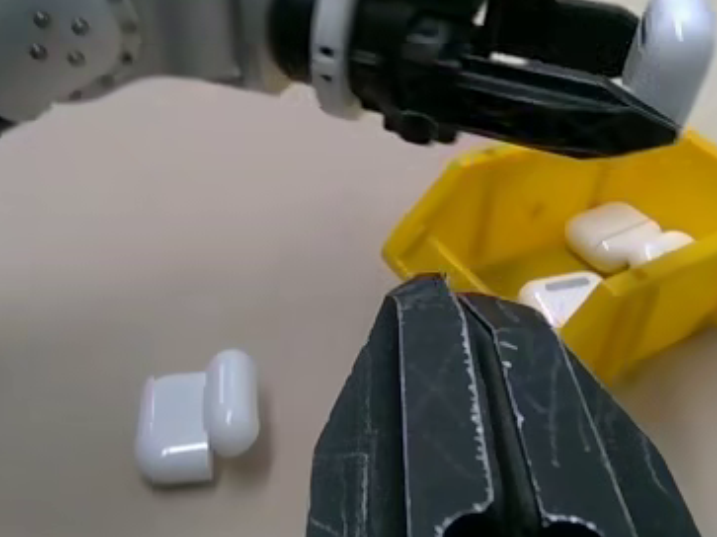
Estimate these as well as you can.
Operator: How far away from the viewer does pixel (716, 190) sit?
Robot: ~15.7 inches
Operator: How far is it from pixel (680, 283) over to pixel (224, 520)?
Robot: ~8.5 inches
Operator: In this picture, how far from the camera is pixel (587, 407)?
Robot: ~2.6 inches
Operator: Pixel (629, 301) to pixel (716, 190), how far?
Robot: ~4.9 inches
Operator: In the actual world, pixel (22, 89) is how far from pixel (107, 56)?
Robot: ~1.3 inches
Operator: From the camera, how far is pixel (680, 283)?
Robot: ~13.4 inches
